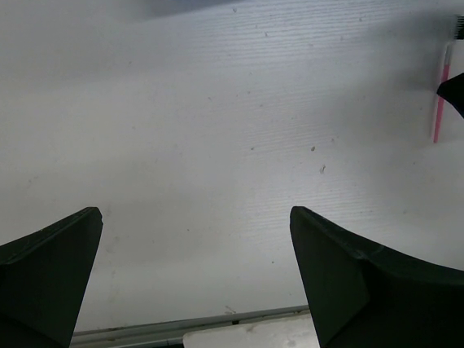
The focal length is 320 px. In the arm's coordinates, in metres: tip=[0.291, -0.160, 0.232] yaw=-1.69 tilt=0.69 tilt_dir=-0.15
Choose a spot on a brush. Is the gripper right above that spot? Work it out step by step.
Brush: at (439, 100)
Where the gripper would land: (196, 153)
Gap right in the picture: about 0.275 m
Gap up in the picture: about 0.057 m
Picture right, in the arm's axes = (cos(yaw), sin(yaw)) = (cos(-1.69), sin(-1.69)) = (-0.119, -0.993)
Picture up, in the arm's axes = (-sin(yaw), cos(yaw)) = (0.993, -0.119)
Move = gap right * picture right + gap up * picture up = 0.275 * (-0.119, -0.993) + 0.057 * (0.993, -0.119) = (0.024, -0.280) m
Goal = tip + move = (0.291, -0.160) + (0.024, -0.280) = (0.315, -0.440) m
Distance to move = sqrt(0.024^2 + (-0.280)^2) = 0.281 m
Lined up (within 0.02 m)? 0.281 >= 0.02, so no
